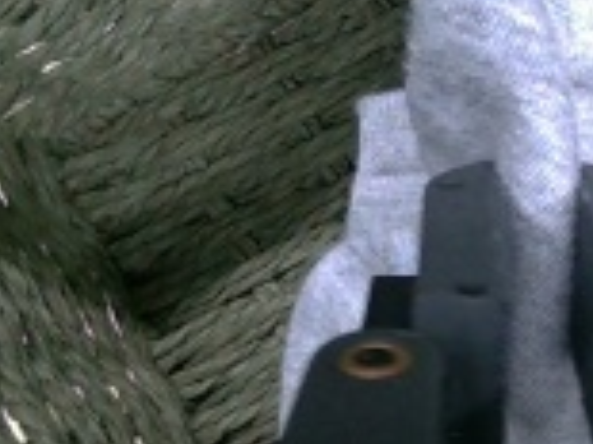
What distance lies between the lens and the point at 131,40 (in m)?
0.159

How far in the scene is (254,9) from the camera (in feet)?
0.553

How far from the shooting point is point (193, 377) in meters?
0.180

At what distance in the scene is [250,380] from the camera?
0.178 meters

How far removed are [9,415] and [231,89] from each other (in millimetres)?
81

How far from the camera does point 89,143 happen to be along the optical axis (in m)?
0.184

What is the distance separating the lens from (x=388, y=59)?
17.2cm

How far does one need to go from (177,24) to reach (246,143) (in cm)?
2.9

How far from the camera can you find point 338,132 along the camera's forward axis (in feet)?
0.572

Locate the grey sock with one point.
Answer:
(587,66)

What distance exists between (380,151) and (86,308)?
0.064 metres

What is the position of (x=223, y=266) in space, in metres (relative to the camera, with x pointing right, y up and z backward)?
(-0.014, -0.009, -0.180)

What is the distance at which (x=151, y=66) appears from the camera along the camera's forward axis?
0.570 ft

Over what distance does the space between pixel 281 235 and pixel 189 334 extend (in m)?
0.028

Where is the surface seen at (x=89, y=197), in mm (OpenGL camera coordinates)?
(-41, 5, -184)
